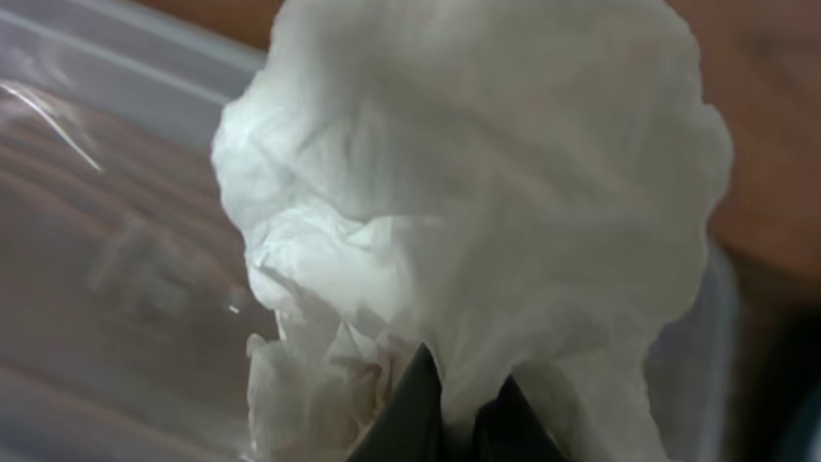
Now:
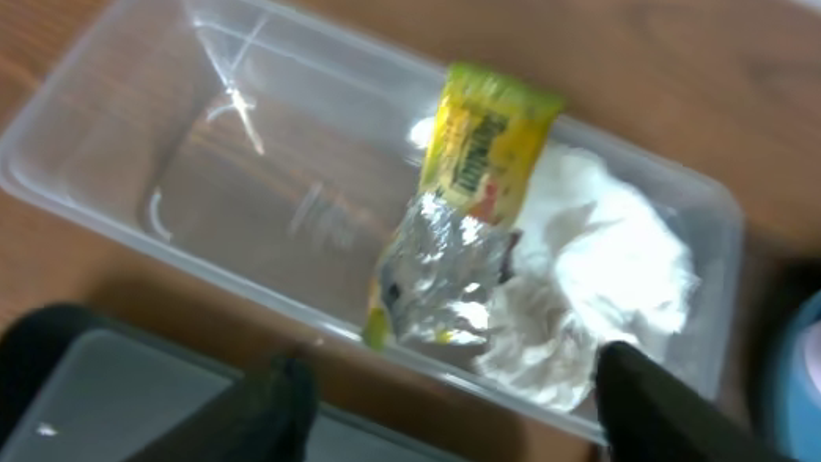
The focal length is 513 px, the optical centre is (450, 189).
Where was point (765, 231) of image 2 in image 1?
[766, 268]
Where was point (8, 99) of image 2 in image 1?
out of view
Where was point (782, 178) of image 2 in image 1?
[791, 193]
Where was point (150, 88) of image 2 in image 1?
out of view
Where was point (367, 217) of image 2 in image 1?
[206, 263]
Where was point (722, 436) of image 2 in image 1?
on the gripper
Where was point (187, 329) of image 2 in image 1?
out of view
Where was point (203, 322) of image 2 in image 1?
out of view
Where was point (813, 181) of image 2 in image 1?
out of view
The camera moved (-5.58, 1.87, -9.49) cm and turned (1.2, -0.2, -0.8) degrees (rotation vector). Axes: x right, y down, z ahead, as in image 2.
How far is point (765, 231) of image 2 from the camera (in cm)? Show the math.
Match in image 1: (766, 268)
Lens distortion: small
Corrected for the turn = (766, 268) rotated by (-1.2, 0.2, 0.8) degrees = (768, 284)
Shift in y = 284 - 231 = 53 px
Pixels from centre = 284 - 189 = 95 px
Depth = (focal length · move down - pixels from centre · move ahead) / shift = (513 · 1.87 - 95 · (-9.49)) / 53 = (959.31 - (-901.55)) / 53 = 1860.86 / 53 = 35.1 cm
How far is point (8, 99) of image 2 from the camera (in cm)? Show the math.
Match in image 1: out of view, so can't triangulate
Depth by eye ≈ 31.3 cm
